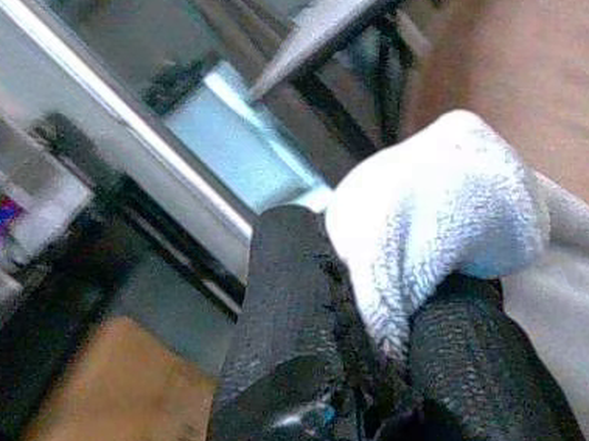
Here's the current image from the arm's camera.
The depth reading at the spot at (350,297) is 3 in.
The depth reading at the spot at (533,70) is 18 in.
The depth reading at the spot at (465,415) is 2 in.
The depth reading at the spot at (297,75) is 33 in.
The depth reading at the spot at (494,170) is 3 in.
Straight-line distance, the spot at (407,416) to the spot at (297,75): 32 in.
